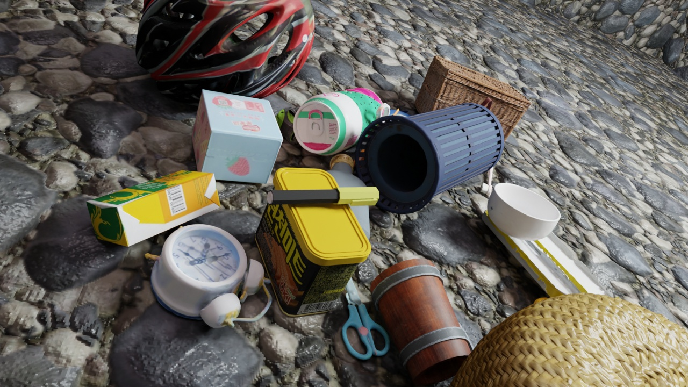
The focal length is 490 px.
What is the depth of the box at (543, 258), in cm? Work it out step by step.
Endpoints: (483, 212), (603, 294)
Physical size ≈ 22.0 cm
Size in pixels = √((603 − 483)² + (294 − 212)²) = 145 px
Distance from the camera = focal length × physical size ÷ size in pixels = 490 × 22.0 ÷ 145 = 74.3 cm
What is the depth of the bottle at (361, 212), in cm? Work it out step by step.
Endpoints: (330, 162), (370, 229)
Physical size ≈ 10.6 cm
Size in pixels = √((370 − 330)² + (229 − 162)²) = 78 px
Distance from the camera = focal length × physical size ÷ size in pixels = 490 × 10.6 ÷ 78 = 66.6 cm
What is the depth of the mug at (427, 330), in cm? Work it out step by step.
Endpoints: (396, 263), (450, 378)
Physical size ≈ 13.9 cm
Size in pixels = √((450 − 396)² + (378 − 263)²) = 127 px
Distance from the camera = focal length × physical size ÷ size in pixels = 490 × 13.9 ÷ 127 = 53.6 cm
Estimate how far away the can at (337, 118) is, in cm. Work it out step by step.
Endpoints: (293, 118), (376, 118)
Physical size ≈ 12.8 cm
Size in pixels = 376 − 293 = 83 px
Distance from the camera = focal length × physical size ÷ size in pixels = 490 × 12.8 ÷ 83 = 75.6 cm
